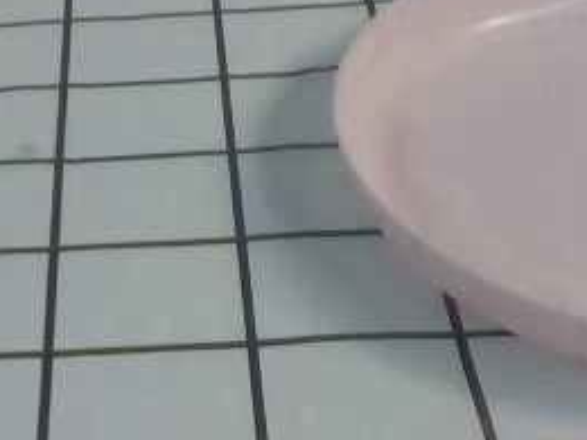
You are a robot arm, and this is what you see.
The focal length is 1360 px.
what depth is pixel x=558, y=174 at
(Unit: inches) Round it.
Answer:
15 inches
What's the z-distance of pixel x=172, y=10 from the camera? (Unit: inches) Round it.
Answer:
18 inches
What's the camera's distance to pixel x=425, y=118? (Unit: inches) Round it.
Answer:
15 inches
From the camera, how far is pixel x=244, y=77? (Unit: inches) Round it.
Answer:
17 inches
